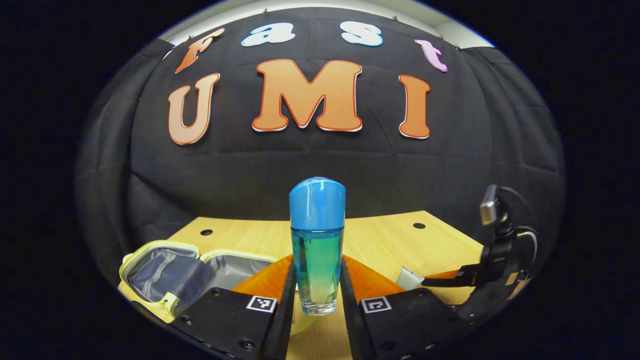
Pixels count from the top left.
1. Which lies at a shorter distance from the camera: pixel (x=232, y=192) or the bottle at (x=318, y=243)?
The bottle at (x=318, y=243), it seems.
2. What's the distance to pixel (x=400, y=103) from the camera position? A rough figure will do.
54 centimetres.
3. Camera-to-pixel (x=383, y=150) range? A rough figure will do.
It's 60 centimetres away.
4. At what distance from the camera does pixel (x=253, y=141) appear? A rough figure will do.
It's 55 centimetres away.
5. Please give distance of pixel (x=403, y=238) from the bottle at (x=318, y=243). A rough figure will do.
Roughly 53 centimetres in a straight line.
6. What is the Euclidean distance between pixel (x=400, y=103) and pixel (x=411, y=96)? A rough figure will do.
That's roughly 8 centimetres.
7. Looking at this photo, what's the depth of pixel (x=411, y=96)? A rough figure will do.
Roughly 53 centimetres.
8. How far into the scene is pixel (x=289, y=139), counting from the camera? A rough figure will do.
About 56 centimetres.
